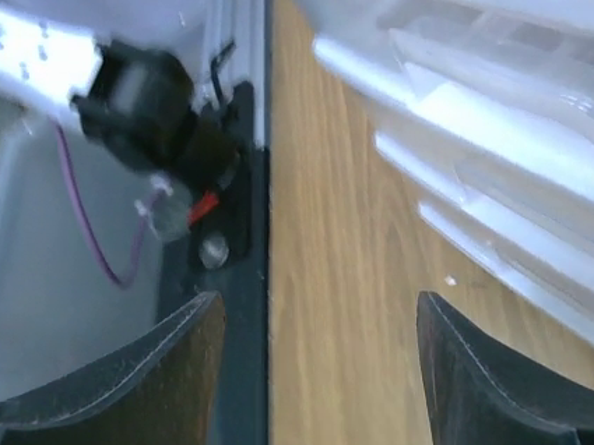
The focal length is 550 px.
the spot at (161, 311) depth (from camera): 506 millimetres.
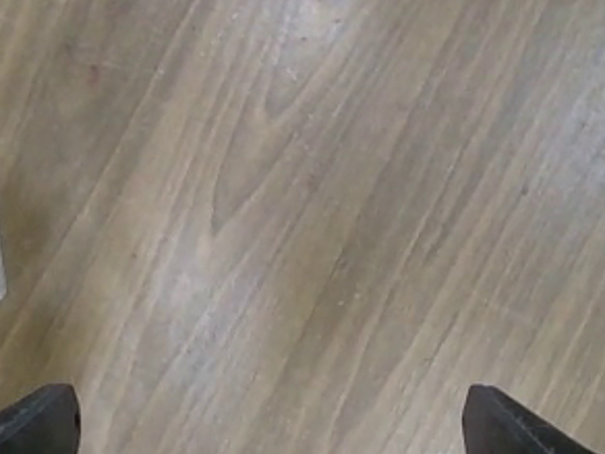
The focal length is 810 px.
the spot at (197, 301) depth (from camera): 296 millimetres.
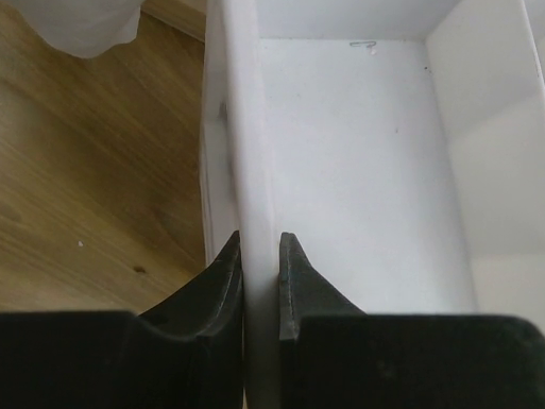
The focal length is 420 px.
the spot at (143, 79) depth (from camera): 368 millimetres.
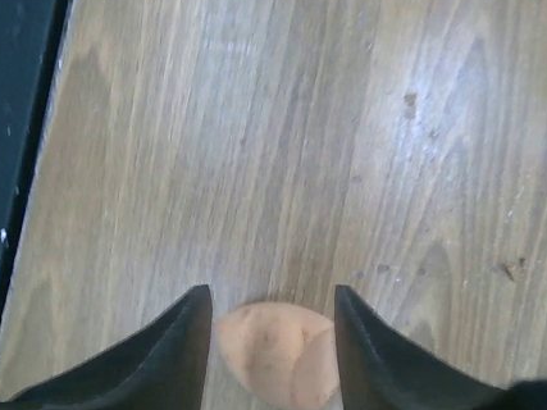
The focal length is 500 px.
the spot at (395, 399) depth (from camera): 66 millimetres.
